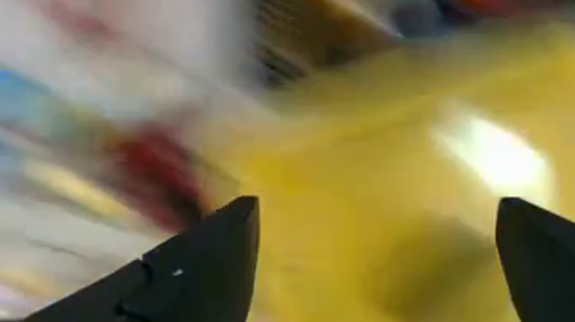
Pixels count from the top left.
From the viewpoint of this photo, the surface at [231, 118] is 26.7 centimetres away.
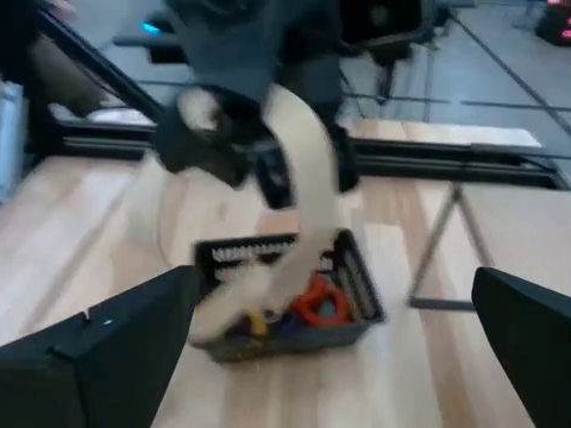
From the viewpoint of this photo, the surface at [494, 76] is 325.5 centimetres away.
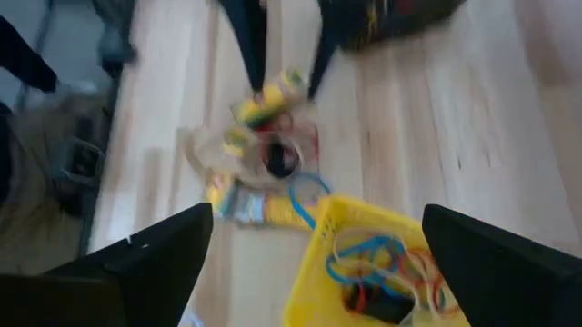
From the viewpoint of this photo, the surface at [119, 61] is 42.0 centimetres away.
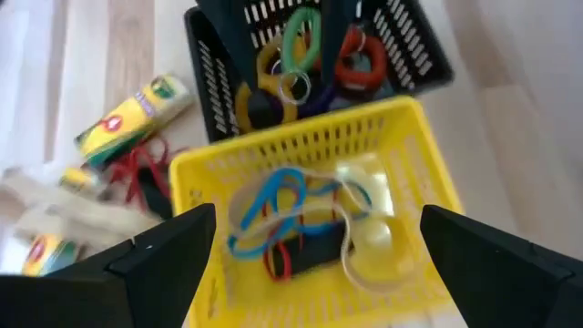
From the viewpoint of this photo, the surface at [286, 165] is 21.2 centimetres away.
